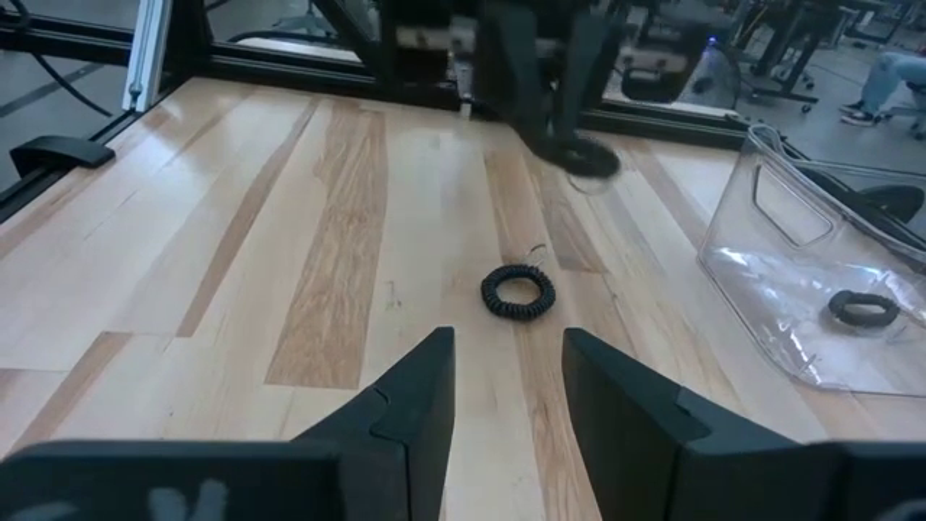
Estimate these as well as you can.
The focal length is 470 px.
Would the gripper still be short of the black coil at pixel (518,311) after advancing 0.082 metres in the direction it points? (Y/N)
Y
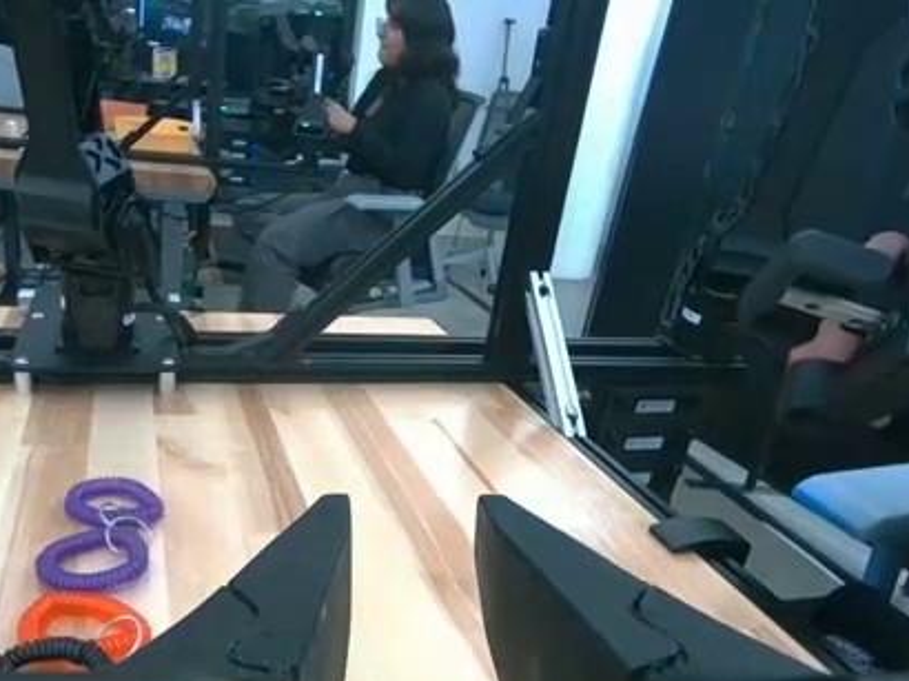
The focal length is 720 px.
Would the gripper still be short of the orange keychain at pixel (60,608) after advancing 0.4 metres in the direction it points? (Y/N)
N
